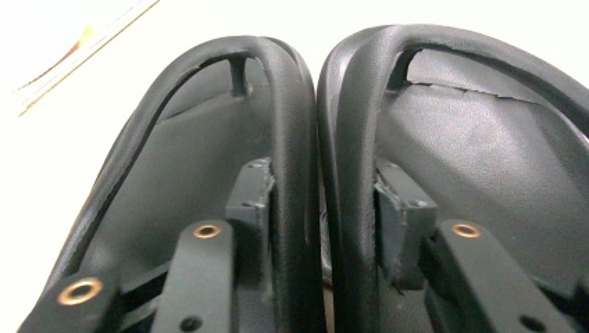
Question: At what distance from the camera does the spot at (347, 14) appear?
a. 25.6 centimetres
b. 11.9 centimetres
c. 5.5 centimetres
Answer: a

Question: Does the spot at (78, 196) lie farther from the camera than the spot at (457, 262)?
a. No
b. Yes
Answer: b

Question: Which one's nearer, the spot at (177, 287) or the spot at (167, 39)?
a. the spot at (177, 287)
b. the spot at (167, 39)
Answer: a

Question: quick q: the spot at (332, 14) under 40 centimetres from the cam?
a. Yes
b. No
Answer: a

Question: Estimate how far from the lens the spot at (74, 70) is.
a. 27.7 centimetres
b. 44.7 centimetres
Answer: a

